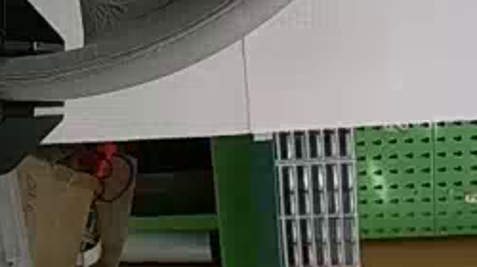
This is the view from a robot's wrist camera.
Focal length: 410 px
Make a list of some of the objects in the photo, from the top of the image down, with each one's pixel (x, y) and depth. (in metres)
- red plastic object: [98, 161]; 0.917 m
- green pegboard: [394, 164]; 1.307 m

